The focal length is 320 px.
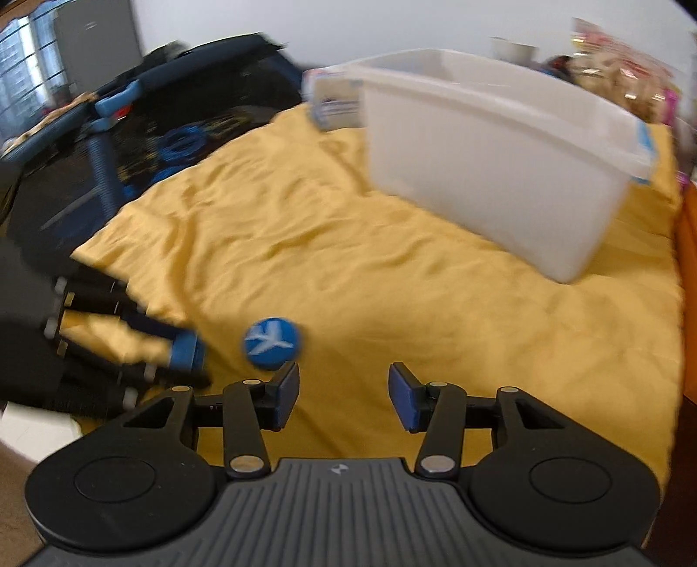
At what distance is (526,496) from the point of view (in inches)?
1.69

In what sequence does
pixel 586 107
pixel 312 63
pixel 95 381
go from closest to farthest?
1. pixel 95 381
2. pixel 586 107
3. pixel 312 63

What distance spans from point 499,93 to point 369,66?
0.16 meters

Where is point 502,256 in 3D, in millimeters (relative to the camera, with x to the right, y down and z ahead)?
(136, -32, 259)

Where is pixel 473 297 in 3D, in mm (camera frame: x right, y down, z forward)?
(98, 3, 236)

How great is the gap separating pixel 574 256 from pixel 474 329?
4.32 inches

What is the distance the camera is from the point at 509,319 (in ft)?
0.72

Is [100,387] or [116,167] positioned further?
[116,167]

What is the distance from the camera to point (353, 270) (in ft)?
0.87

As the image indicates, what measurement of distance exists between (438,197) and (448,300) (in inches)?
4.28

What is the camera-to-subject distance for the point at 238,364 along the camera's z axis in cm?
21.4

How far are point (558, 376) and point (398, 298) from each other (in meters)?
0.13

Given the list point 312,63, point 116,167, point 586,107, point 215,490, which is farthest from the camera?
point 312,63

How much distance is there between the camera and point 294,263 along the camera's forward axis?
0.902 ft

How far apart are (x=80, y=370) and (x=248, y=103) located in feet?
3.56

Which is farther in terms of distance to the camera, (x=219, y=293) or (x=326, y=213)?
(x=326, y=213)

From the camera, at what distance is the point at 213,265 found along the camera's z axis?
0.28 meters

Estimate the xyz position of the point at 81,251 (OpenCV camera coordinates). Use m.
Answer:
(-0.334, -0.053, 0.307)

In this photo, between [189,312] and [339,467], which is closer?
[339,467]

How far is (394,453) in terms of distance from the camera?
0.17 metres

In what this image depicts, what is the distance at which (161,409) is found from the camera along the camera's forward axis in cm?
7.6

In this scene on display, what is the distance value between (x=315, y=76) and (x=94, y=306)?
41.0 centimetres

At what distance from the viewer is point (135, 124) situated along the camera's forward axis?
0.72m
